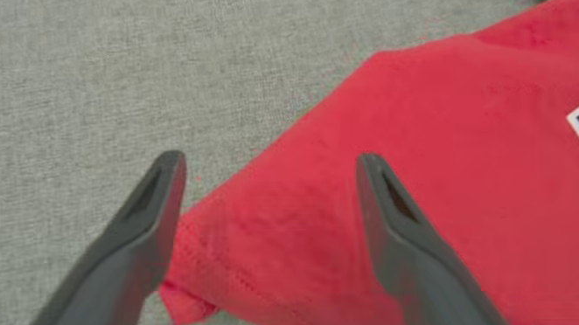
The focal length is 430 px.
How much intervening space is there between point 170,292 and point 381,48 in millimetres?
129

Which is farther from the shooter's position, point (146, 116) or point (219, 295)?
point (146, 116)

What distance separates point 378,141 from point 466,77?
42 millimetres

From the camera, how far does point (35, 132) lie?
0.17 meters

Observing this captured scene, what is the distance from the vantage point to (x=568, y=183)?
0.15 meters

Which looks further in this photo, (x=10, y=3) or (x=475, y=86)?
(x=10, y=3)

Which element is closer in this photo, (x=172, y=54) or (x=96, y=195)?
(x=96, y=195)

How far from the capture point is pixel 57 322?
2.43 inches

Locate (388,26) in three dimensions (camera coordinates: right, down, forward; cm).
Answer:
(4.3, -6.0, 18.8)

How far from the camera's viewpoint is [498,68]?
0.521 feet

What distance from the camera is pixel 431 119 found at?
0.15 m

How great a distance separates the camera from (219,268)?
5.54 inches

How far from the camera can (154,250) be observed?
0.08 m

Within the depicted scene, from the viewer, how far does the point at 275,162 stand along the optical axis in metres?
0.14

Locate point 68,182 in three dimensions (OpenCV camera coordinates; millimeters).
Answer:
(-86, 8, 160)

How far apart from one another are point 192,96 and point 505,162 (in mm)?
119

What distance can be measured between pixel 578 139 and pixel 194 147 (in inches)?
5.54

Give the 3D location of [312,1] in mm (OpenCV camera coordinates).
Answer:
(10, -73, 191)

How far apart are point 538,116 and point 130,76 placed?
0.520 feet

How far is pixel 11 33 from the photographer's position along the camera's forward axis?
7.15 inches

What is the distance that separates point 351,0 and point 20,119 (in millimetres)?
152
